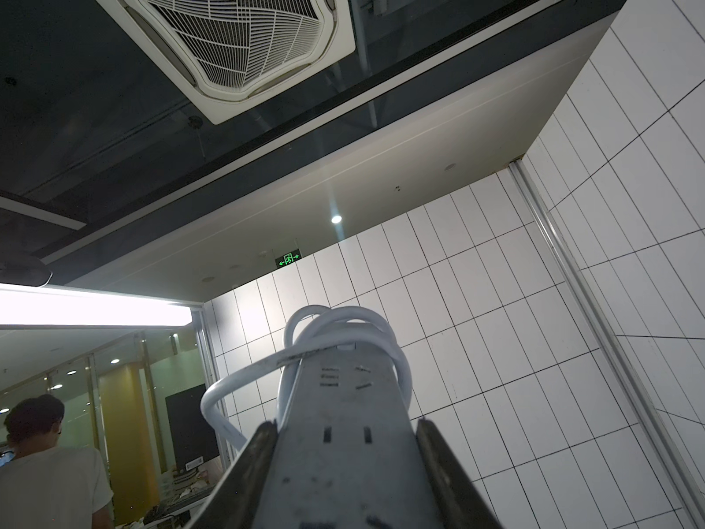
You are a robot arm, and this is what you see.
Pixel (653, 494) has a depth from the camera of 669 mm.
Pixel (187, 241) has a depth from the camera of 2585 mm.
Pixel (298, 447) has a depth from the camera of 84 mm.
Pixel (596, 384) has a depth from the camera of 723 mm.
